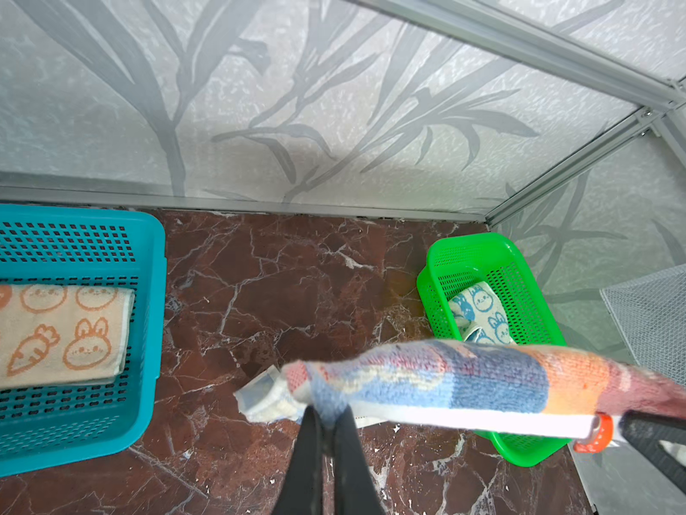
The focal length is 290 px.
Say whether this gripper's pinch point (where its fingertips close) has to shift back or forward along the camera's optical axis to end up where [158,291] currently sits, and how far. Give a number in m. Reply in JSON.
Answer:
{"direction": "forward", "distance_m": 0.257}

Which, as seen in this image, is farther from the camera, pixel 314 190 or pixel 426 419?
pixel 314 190

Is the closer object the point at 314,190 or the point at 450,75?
the point at 450,75

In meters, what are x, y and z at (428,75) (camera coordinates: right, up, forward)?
(0.122, 0.245, 0.423)

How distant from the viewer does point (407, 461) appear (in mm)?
497

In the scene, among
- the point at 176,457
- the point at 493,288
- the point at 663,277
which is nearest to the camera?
the point at 176,457

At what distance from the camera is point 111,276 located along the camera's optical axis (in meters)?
0.425

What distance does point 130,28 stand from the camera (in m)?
0.297

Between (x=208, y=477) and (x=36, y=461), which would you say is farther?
(x=208, y=477)

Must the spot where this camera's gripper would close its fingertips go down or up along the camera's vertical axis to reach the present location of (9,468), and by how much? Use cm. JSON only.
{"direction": "down", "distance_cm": 12.9}

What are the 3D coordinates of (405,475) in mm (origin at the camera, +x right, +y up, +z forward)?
(103, -339, 487)

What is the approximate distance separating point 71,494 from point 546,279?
0.959 metres

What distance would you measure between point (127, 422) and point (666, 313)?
786 mm

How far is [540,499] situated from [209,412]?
627 mm

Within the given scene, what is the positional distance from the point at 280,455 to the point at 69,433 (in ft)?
0.849

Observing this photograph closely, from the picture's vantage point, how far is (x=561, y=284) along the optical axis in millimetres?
723

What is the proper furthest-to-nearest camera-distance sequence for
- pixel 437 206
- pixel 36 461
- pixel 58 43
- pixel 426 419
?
pixel 437 206, pixel 58 43, pixel 36 461, pixel 426 419

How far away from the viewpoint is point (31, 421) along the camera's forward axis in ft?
1.095

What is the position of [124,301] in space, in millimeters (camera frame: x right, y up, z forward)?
(-310, -58, 395)

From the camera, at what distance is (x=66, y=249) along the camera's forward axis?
380 mm

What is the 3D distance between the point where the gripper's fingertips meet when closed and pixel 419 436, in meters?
0.512

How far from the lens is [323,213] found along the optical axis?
631 mm

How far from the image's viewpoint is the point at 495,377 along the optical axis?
0.411 ft

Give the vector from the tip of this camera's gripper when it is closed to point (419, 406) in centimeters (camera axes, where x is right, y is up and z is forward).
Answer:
(3.2, 0.1, 1.0)

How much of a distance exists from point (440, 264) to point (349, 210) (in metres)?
0.228

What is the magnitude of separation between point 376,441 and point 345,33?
22.09 inches

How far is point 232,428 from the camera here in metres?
0.416
